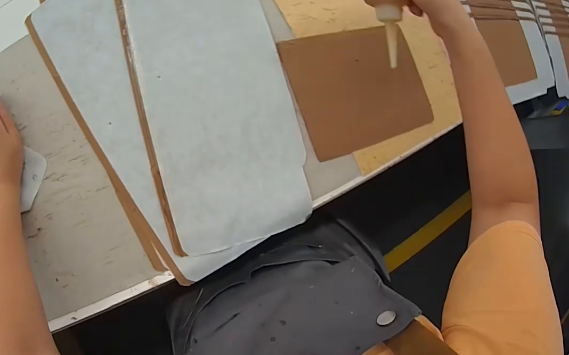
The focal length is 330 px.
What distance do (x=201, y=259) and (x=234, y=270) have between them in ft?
0.259

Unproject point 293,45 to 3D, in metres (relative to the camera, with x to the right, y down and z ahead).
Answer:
(0.016, -0.170, 0.400)

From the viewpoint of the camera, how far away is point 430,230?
125.6 centimetres

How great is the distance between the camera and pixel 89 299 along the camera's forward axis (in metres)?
0.329

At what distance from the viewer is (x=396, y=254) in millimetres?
1252

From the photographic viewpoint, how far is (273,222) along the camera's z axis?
388 millimetres

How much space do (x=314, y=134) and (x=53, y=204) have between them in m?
0.334

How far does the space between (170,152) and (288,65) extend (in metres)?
0.181

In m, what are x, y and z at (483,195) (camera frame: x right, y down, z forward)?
(0.218, 0.017, 0.308)

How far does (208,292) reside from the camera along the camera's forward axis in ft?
1.364

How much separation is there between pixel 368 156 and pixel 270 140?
0.448 ft

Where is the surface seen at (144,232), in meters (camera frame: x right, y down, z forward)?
(-0.160, 0.063, 0.350)

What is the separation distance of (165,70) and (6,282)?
0.967ft

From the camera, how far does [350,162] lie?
1.379 ft

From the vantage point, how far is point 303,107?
0.403 metres

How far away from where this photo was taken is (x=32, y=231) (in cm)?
31.1

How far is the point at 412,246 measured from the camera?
1250 mm
